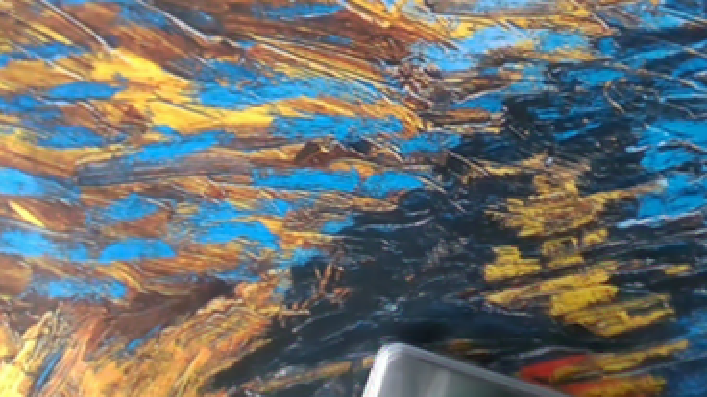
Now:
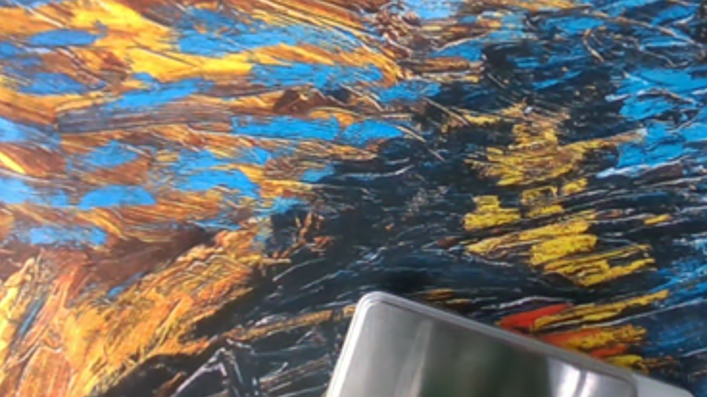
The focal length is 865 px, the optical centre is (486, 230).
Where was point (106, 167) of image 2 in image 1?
[126, 221]
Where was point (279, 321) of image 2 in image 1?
[298, 373]
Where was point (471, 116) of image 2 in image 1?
[492, 167]
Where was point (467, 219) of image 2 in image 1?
[488, 270]
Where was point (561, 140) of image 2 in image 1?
[582, 191]
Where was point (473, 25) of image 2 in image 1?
[494, 77]
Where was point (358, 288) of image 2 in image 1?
[377, 339]
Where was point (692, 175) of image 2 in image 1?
out of view
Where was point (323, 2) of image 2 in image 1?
[346, 56]
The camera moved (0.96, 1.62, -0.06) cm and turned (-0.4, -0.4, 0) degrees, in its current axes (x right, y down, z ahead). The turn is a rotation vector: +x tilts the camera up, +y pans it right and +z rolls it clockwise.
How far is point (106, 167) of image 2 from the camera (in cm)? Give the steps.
Same point in image 1: (126, 221)
Lens distortion: small
Without the rotation = (126, 221) rotated by (0.4, 0.4, 0) degrees = (133, 215)
Shift in y = 215 − 167 = 48 px
Pixels from centre = 215 − 230 = -15 px
Depth = (focal length × move down − pixels from centre × move ahead) ÷ shift = (865 × 1.62 − (-15) × (-0.06)) ÷ 48 = (1401.3 − 0.9) ÷ 48 = 1400.4 ÷ 48 = 29.2 cm
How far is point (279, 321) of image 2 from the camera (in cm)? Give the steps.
Same point in image 1: (298, 373)
Lens distortion: small
Without the rotation = (298, 373) rotated by (0.4, 0.4, 0) degrees = (305, 367)
Shift in y = 367 − 321 = 46 px
Pixels from centre = 367 − 230 = 137 px
Depth = (focal length × move down − pixels from centre × move ahead) ÷ shift = (865 × 1.62 − 137 × (-0.06)) ÷ 46 = (1401.3 − (-8.22)) ÷ 46 = 1409.52 ÷ 46 = 30.6 cm
